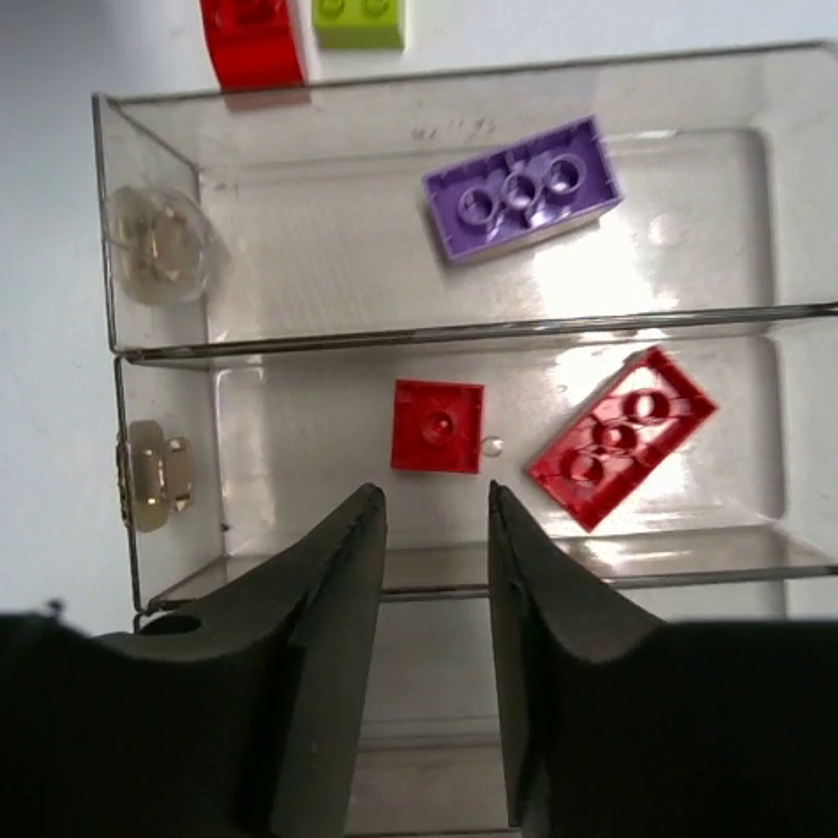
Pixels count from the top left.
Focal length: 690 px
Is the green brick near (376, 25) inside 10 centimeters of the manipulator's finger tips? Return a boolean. False
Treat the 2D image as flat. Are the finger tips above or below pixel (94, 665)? Above
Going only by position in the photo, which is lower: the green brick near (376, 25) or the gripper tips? The gripper tips
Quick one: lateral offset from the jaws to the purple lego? Right 1.9 centimeters
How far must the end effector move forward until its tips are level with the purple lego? 13.9 centimeters
